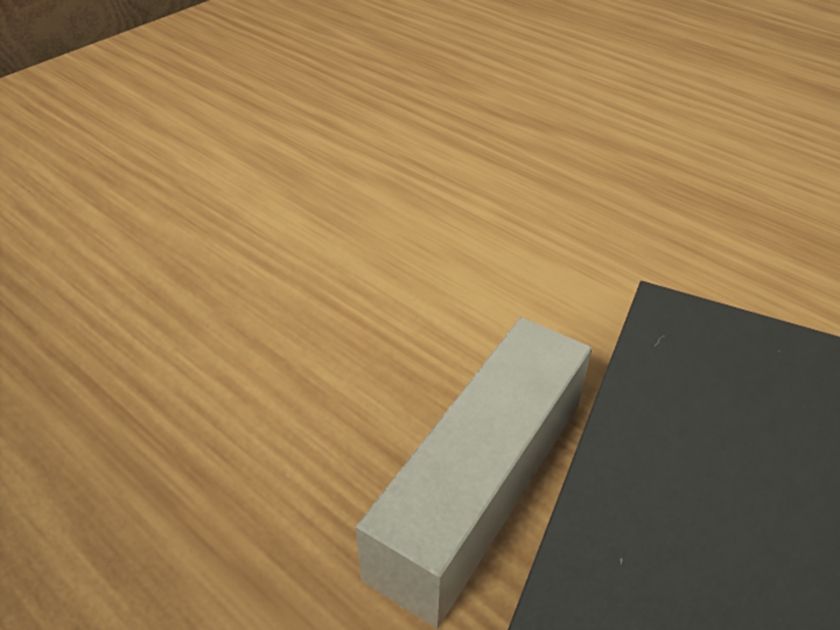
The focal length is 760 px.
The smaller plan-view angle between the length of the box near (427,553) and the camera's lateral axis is 57 deg.
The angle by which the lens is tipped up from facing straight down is 46 deg.
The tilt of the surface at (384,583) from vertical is 0 deg.
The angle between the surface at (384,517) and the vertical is 90 deg.
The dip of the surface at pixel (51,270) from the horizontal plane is 0 deg.
